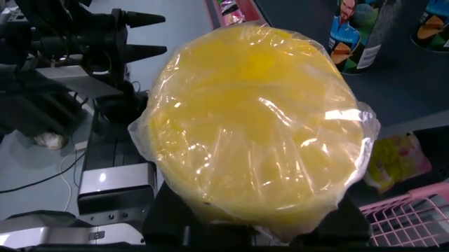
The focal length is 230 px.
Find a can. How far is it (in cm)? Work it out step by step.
Location: (363, 17)
Edge pixels: (332, 27), (383, 38)
Apparent size = √((383 − 332)² + (38 − 27)²) = 52 px
True size ≈ 6.0 cm
Distance = focal length × true size / apparent size = 230 × 6.0 / 52 = 26.5 cm
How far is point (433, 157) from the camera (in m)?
0.468
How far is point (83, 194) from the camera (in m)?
0.428
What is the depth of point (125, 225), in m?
0.416
